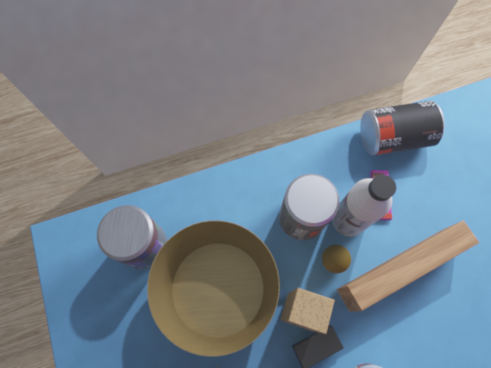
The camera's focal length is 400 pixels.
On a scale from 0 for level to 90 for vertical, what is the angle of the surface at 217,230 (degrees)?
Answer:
78 deg
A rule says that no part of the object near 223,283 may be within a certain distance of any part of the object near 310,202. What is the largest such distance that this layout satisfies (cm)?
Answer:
4.9cm
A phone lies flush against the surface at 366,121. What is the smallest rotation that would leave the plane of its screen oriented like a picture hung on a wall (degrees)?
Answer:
0 deg
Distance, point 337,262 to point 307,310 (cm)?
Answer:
12.1cm
